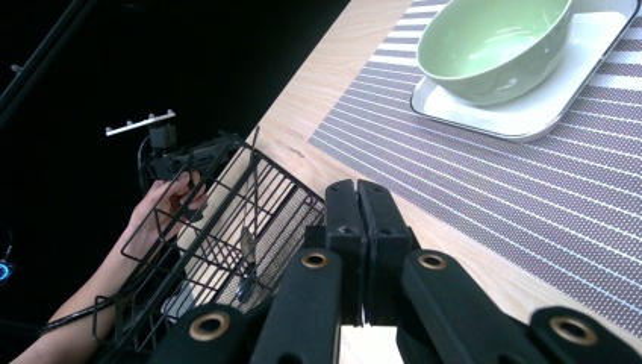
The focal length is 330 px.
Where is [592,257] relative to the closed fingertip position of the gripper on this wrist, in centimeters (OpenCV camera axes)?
(16.0, 4.0, 9.1)

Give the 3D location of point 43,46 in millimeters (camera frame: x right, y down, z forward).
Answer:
(-711, -347, 839)

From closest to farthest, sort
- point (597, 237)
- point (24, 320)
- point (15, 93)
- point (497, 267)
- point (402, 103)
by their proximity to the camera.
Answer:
point (597, 237)
point (497, 267)
point (402, 103)
point (15, 93)
point (24, 320)

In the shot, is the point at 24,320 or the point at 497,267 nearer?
the point at 497,267

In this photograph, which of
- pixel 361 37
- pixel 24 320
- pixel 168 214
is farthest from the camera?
pixel 24 320

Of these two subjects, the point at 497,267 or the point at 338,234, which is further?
the point at 497,267

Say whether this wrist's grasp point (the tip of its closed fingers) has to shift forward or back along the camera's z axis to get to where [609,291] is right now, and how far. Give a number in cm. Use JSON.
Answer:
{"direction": "forward", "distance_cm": 7.8}

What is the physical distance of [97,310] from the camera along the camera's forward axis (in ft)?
1.531

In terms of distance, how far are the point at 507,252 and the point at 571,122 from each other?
114 millimetres

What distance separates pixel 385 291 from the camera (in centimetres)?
8.0

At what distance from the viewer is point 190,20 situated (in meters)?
1.017

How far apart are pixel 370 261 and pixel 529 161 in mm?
238

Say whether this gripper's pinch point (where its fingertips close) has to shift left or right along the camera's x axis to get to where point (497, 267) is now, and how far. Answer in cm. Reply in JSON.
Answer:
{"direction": "right", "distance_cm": 11.9}

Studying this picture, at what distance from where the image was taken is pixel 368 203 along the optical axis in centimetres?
9.1

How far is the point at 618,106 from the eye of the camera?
0.235 m

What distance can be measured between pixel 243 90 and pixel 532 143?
1.057 m

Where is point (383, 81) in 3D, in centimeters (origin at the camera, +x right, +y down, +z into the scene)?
(8.4, -13.4, 43.9)

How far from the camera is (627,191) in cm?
20.7

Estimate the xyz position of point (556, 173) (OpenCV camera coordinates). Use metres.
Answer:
(0.173, -0.006, 0.240)

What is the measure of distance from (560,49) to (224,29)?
40.97 inches

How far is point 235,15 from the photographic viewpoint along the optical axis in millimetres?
1075

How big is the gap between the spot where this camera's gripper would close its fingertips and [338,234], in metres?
0.035

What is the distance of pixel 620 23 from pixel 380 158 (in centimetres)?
22.6

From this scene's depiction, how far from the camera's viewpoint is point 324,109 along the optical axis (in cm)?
50.2

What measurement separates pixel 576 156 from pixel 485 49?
14.2cm

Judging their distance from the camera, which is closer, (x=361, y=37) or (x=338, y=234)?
(x=338, y=234)

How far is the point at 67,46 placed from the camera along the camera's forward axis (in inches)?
34.85
